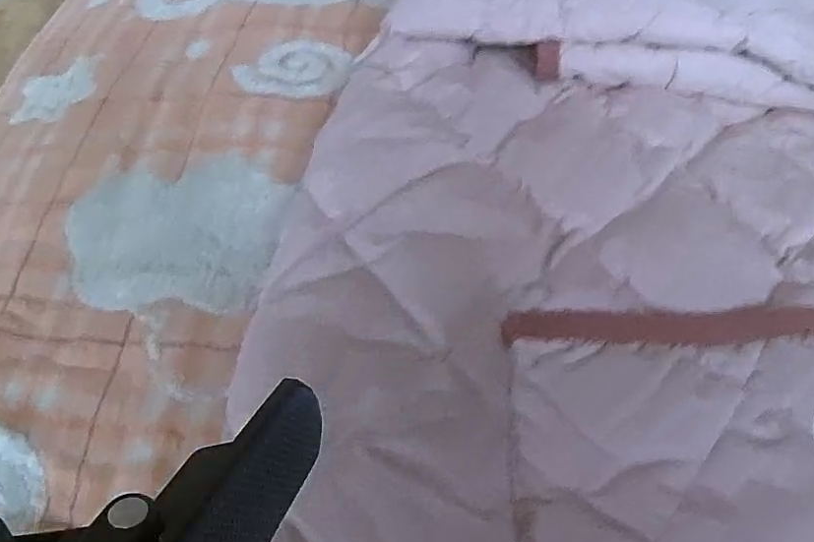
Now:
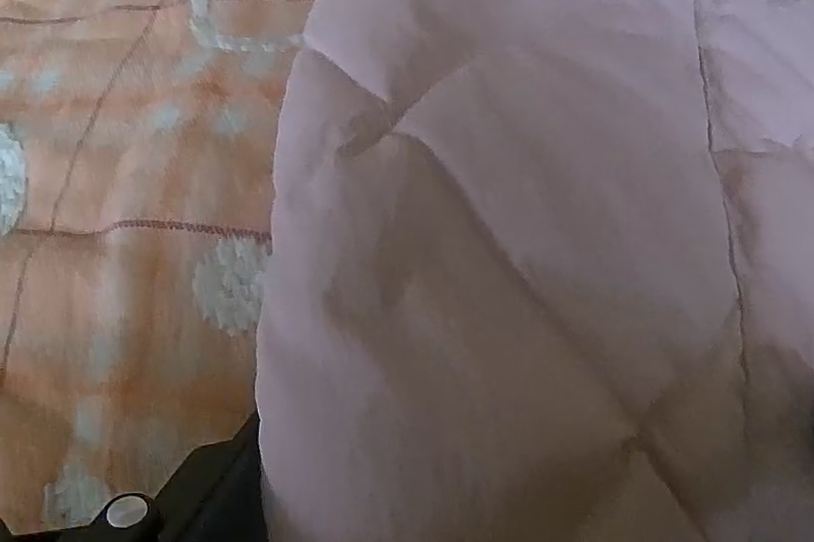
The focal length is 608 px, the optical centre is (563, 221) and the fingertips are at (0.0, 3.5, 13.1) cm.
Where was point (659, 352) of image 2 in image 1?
out of view
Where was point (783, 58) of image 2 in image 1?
[571, 420]
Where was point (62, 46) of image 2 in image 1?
[54, 369]
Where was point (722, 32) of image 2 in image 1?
[526, 399]
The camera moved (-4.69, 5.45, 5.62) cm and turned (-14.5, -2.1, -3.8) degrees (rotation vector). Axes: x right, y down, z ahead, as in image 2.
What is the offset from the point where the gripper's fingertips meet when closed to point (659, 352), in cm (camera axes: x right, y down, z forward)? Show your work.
In image 1: out of view, so can't triangulate
Depth ≈ 10.1 cm
Right of the camera = (x − centre x) × depth / focal length = (659 − 563) × 10.1 / 608 = 1.6 cm
Down from the camera = (y − centre y) × depth / focal length = (352 − 221) × 10.1 / 608 = 2.2 cm
Offset = (right, down, depth) − fingertips = (1.6, 2.2, 10.1) − (0.0, 3.5, 13.1) = (1.6, -1.3, -3.0) cm
Between the fingers? no
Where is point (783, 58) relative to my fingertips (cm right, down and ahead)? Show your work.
In image 1: (571, 420)
Lens distortion: too large to triangulate
Depth ≈ 13.8 cm
Right of the camera ≈ 5.4 cm
Down from the camera ≈ -4.0 cm
Offset = (right, down, depth) − fingertips = (5.4, -4.0, 13.8) − (0.0, 3.5, 13.1) = (5.4, -7.5, 0.7) cm
Between the fingers? no
